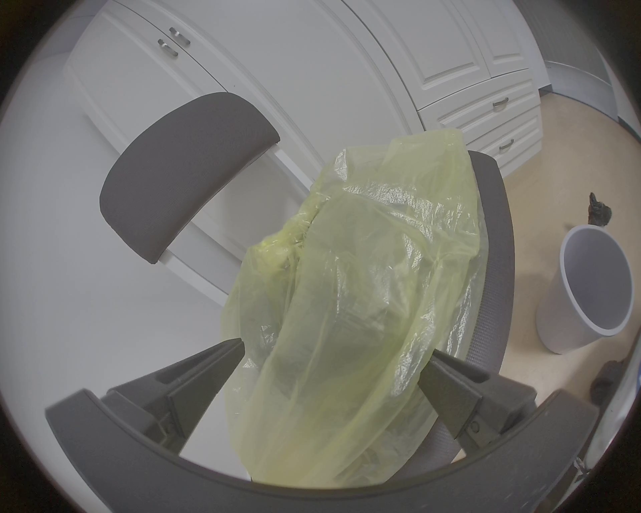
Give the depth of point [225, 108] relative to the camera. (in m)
It's about 0.268 meters away.
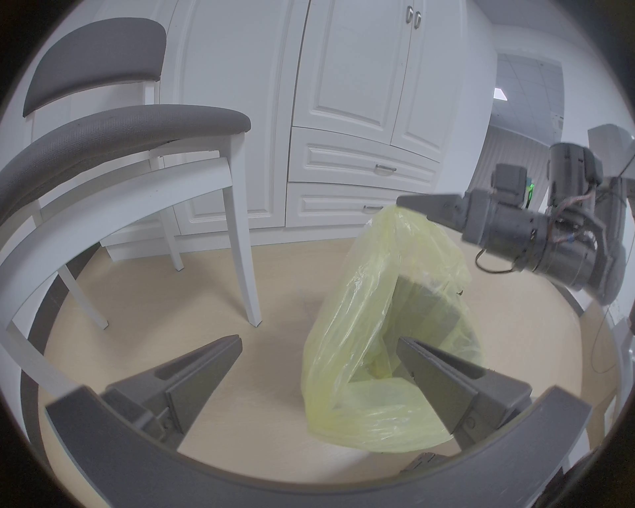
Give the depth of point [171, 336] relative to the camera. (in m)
It's about 0.328 meters away.
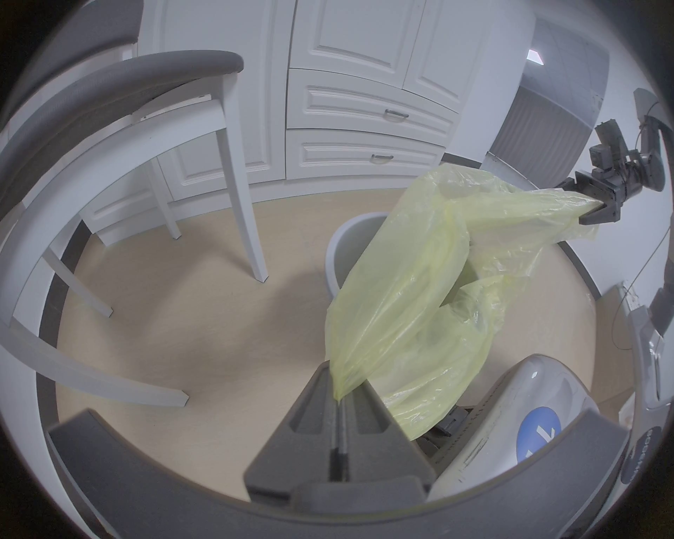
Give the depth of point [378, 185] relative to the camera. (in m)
It's about 0.806 meters away.
